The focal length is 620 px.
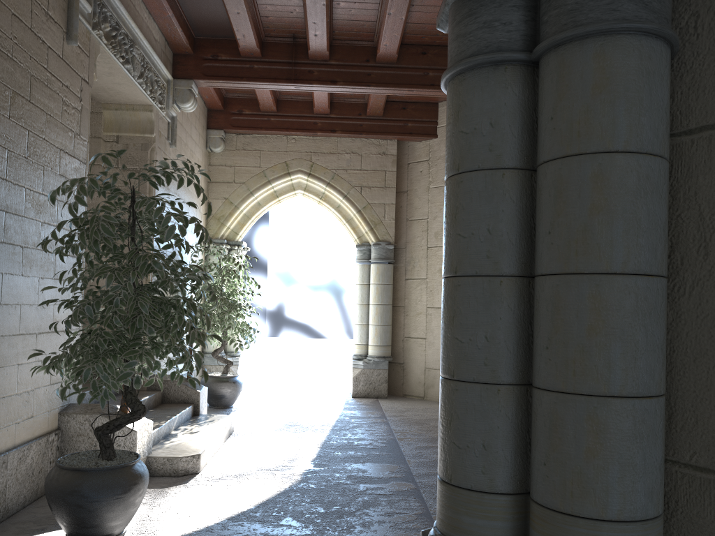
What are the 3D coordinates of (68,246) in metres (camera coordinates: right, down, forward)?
(-1.29, -0.23, 2.76)

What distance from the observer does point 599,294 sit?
1.17 metres

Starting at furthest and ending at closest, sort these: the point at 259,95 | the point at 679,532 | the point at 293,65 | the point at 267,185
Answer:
the point at 267,185, the point at 259,95, the point at 293,65, the point at 679,532

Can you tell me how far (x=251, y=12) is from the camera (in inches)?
184

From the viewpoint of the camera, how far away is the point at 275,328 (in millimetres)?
8803

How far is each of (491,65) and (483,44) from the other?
0.05 meters

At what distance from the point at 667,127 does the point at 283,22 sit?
4.50 meters

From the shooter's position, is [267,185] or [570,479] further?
[267,185]

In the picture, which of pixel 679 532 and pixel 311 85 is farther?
pixel 311 85

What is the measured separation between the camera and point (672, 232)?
130cm

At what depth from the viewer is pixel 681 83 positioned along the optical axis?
129 cm

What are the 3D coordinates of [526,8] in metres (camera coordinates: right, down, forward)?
(0.37, -0.62, 1.33)

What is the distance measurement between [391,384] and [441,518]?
5872 millimetres

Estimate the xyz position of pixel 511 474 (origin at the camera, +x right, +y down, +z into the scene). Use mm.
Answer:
(327, 377, 1314)

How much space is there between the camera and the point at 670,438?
1285mm

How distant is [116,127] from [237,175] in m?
2.18

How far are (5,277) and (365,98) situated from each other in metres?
4.89

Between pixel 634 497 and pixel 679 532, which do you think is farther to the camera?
pixel 679 532

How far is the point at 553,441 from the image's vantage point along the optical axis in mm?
1218

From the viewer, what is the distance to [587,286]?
1183 millimetres

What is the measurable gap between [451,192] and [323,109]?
5646 mm

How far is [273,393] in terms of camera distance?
278 inches

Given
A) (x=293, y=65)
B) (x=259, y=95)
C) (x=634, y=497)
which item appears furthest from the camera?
(x=259, y=95)
